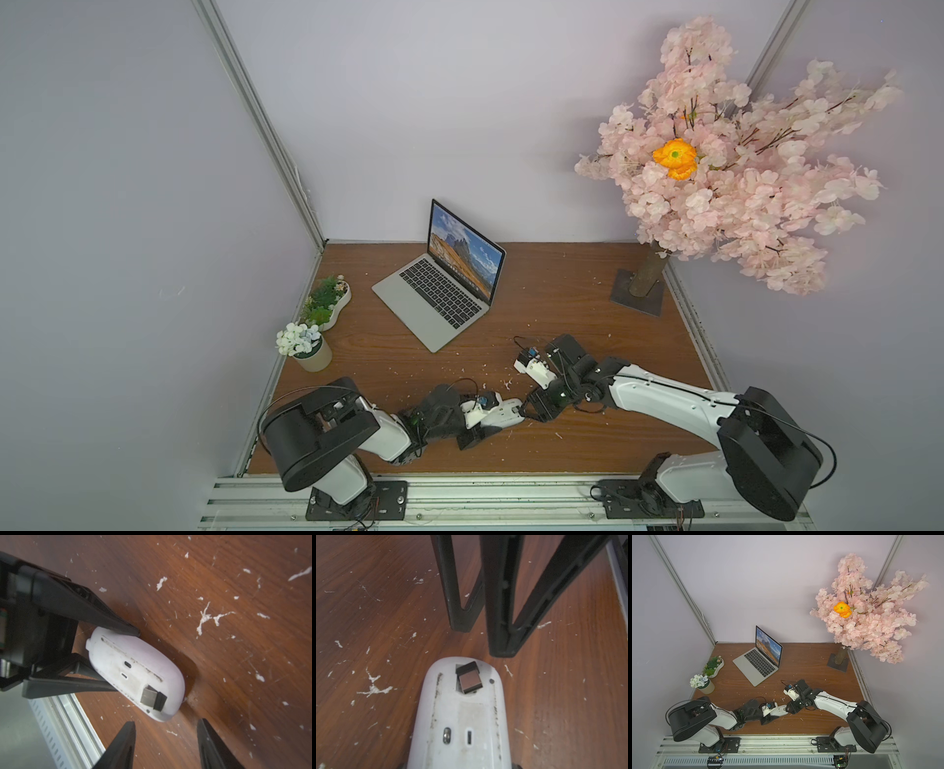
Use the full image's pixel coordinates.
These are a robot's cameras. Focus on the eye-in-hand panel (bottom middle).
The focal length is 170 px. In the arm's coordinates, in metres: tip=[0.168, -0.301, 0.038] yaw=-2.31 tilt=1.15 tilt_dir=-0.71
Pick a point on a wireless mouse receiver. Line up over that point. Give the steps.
Wireless mouse receiver: at (468, 677)
Going straight down, the gripper lands at: (459, 765)
Error right in the image ~ 0.009 m
Error up in the image ~ 0.047 m
Image right, in the arm's axes = (cos(yaw), sin(yaw)) = (cos(-2.31), sin(-2.31)) = (-0.674, -0.739)
Image up, in the arm's axes = (-sin(yaw), cos(yaw)) = (0.739, -0.674)
Move = error right * image right + error up * image up = 0.009 * (-0.674, -0.739) + 0.047 * (0.739, -0.674) = (0.029, -0.038) m
New position = tip + move = (0.168, -0.301) + (0.029, -0.038) = (0.197, -0.339) m
Length of the move = sqrt(0.029**2 + (-0.038)**2) = 0.048 m
Already lined up (within 0.02 m)? 0.048 >= 0.02, so no
